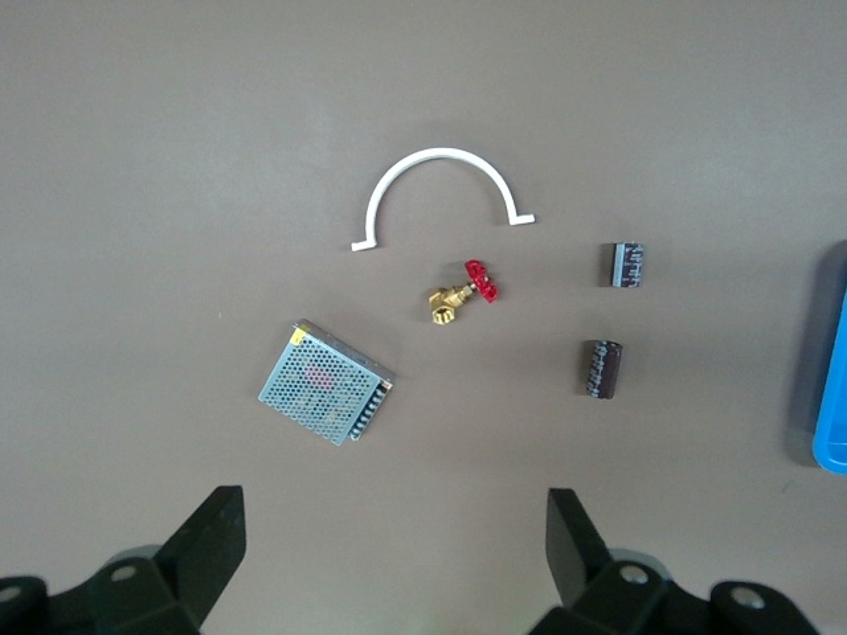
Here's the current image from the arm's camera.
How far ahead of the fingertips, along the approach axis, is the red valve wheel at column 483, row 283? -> 38.2 cm.
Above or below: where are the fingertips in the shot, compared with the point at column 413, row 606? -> Above.
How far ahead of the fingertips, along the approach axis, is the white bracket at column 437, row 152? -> 39.3 cm.
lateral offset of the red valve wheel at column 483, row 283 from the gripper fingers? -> 6.8 cm to the right.
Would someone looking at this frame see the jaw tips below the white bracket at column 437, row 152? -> Yes.
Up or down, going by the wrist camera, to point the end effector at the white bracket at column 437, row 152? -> Up.
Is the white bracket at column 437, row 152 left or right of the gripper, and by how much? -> 2.0 cm to the right.
